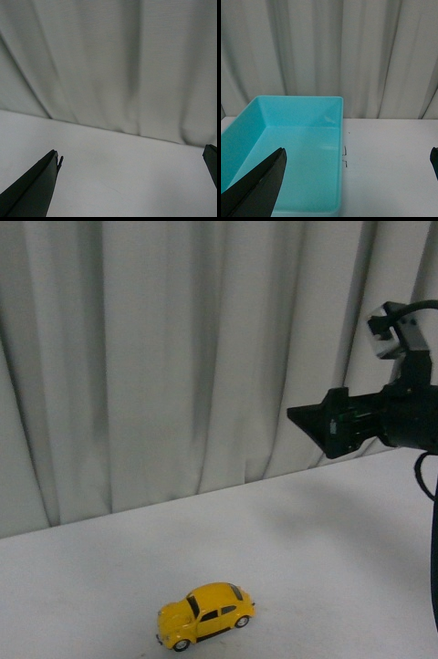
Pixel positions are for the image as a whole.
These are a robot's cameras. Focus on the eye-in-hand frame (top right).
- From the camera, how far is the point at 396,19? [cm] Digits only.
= 42.8
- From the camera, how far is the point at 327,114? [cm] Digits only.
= 51.8
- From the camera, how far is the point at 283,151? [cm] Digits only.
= 9.9
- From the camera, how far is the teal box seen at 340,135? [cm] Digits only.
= 38.3
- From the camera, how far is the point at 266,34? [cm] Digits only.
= 45.7
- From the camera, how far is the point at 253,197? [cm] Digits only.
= 7.0
